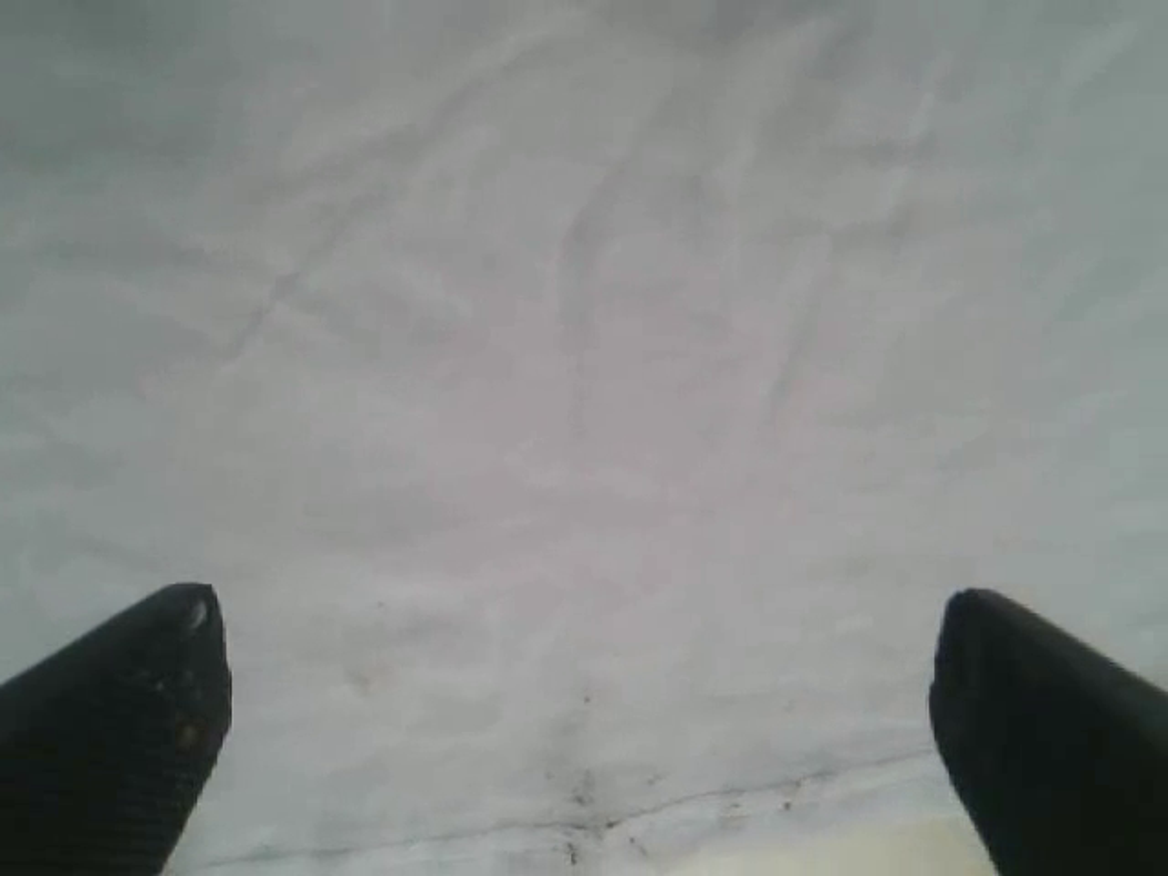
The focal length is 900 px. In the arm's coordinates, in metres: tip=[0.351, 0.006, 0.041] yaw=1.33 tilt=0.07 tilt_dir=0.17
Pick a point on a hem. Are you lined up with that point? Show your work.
Hem: at (603, 803)
Spot straight below the gripper: (578, 453)
Offset right in the picture ≈ 0.008 m
Offset up in the picture ≈ -0.090 m
Picture right, in the arm's axes = (cos(yaw), sin(yaw)) = (cos(1.33), sin(1.33)) = (0.238, 0.971)
Picture up, in the arm's axes = (-sin(yaw), cos(yaw)) = (-0.971, 0.238)
Move = offset right · picture right + offset up · picture up = 0.008 · (0.238, 0.971) + (-0.090) · (-0.971, 0.238) = (0.089, -0.014) m
Goal = tip + move = (0.351, 0.006) + (0.089, -0.014) = (0.440, -0.008) m
Length of the move = √(0.089² + (-0.014)²) = 0.090 m
Lined up (within 0.02 m)? 0.090 ≥ 0.02, so no
